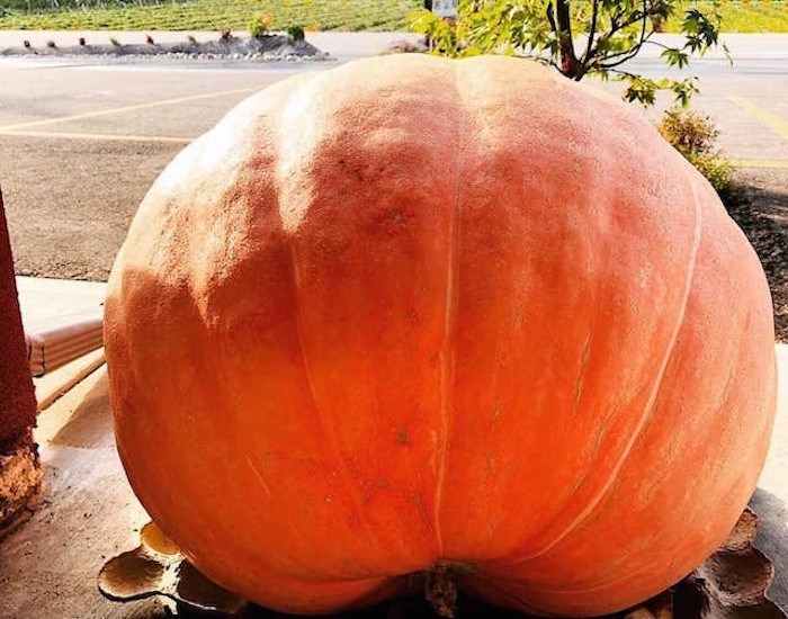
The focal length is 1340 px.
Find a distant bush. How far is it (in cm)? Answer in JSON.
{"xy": [700, 149], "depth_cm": 443.3}
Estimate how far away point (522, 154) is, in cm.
171.9
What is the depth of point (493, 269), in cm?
167.9
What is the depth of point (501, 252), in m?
1.68
